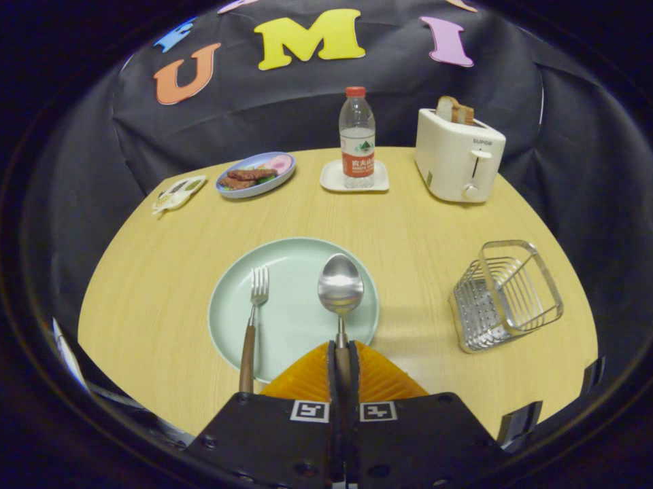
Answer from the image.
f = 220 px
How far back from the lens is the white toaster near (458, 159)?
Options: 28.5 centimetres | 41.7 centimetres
28.5 centimetres
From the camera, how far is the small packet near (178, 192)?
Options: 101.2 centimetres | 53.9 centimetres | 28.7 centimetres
53.9 centimetres
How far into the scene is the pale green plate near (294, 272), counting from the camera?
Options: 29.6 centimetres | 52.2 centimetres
29.6 centimetres
